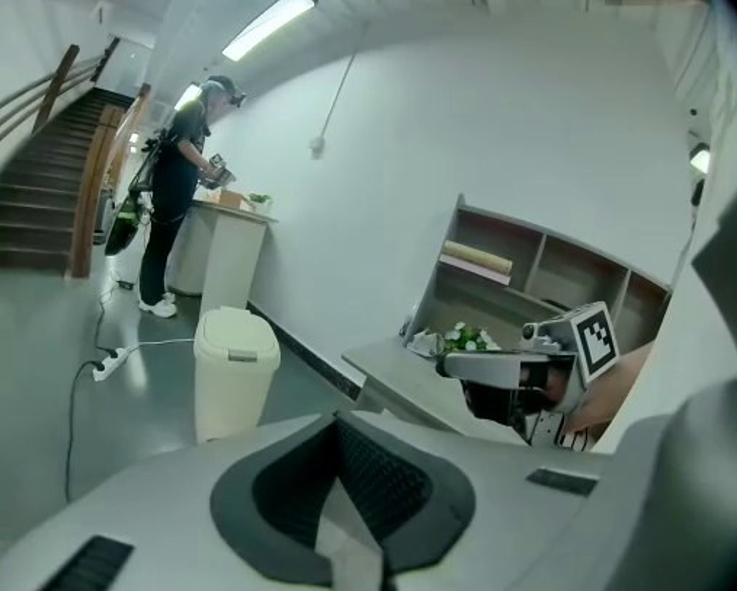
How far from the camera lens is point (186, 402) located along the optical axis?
25.39 inches

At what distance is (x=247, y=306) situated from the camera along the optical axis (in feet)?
5.524

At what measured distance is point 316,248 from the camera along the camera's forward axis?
51.28 inches

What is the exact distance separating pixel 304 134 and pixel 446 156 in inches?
44.47

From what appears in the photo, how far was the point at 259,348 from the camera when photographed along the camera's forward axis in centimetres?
50.6

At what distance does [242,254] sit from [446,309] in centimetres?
112.8

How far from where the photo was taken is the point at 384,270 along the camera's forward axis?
1073 mm

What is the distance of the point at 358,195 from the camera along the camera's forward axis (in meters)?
1.159

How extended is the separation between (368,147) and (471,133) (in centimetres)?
56.0

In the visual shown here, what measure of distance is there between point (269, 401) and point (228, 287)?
71.6cm

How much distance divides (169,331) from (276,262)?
2.799ft

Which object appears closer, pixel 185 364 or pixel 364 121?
pixel 185 364

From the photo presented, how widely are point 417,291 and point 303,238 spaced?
0.827 metres

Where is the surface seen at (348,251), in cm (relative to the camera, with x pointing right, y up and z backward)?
(-10.9, 24.4, -118.3)

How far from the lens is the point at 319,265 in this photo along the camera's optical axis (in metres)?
1.283

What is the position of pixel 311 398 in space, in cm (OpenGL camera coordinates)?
(-28.0, -52.6, -102.7)

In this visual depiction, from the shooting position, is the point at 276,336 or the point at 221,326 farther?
the point at 276,336

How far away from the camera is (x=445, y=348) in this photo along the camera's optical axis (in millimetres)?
821

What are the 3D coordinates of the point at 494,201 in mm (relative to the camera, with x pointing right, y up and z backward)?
(532, 386, -830)

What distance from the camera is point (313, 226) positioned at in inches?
51.93

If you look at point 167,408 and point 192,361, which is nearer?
point 167,408

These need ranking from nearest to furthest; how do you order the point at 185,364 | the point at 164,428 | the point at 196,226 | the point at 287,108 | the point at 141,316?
the point at 164,428
the point at 185,364
the point at 141,316
the point at 196,226
the point at 287,108

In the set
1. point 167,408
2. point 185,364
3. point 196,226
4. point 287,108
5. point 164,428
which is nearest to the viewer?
point 164,428
